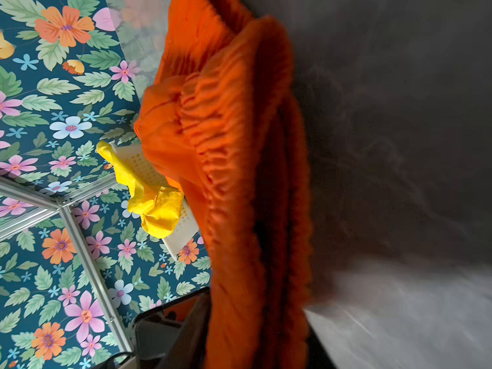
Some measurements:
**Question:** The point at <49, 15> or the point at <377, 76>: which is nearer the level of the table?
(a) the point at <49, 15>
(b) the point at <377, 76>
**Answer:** (b)

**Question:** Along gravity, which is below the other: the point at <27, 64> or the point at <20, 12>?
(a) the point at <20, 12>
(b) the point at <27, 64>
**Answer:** (a)

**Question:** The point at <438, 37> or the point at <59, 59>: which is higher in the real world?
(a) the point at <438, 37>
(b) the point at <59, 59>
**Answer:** (b)

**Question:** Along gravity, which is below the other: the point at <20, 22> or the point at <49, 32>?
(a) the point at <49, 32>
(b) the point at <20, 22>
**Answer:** (a)

